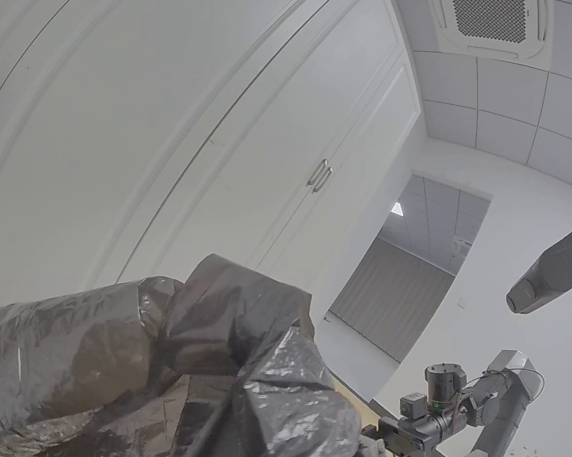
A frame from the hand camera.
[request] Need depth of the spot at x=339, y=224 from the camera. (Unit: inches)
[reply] 42.8 inches
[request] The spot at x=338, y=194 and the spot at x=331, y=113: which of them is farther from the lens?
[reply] the spot at x=338, y=194
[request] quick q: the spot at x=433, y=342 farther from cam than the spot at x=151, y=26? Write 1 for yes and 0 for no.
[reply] 1
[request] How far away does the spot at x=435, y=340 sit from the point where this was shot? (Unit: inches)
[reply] 77.9 inches
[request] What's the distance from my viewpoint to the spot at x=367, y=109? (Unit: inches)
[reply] 35.9 inches
